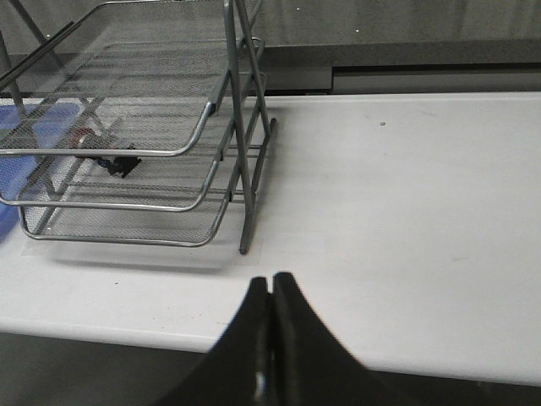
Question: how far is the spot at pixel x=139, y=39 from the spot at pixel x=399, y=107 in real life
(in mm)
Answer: 417 millimeters

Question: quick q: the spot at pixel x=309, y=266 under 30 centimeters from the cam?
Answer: no

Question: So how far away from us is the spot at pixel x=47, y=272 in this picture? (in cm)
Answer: 51.2 centimeters

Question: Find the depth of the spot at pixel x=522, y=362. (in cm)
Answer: 37.4 centimeters

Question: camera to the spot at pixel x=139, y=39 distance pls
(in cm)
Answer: 61.3 centimeters

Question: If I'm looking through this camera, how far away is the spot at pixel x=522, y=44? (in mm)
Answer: 617 millimeters

